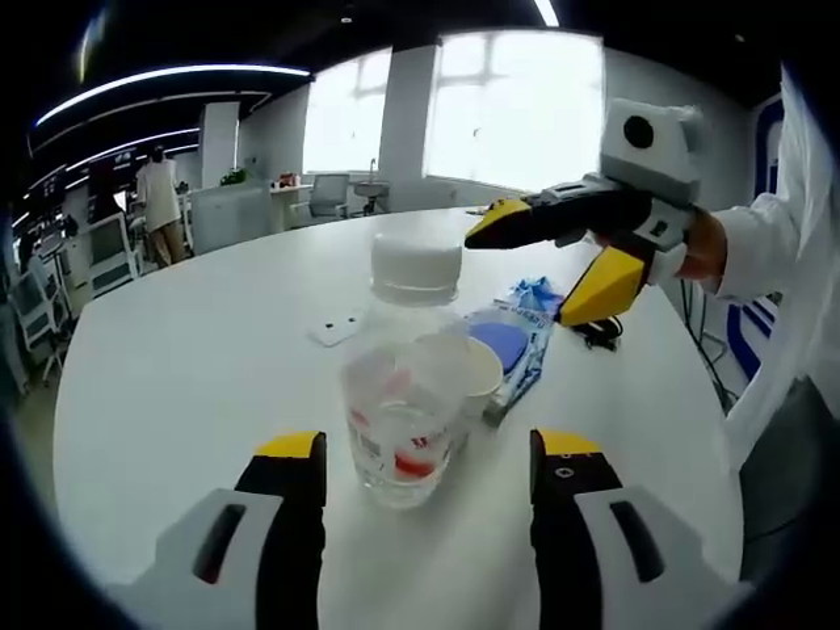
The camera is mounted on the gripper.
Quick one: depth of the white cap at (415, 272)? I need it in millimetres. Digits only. 87
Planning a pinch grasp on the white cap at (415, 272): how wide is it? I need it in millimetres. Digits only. 21
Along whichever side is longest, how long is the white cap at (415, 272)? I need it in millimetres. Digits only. 30
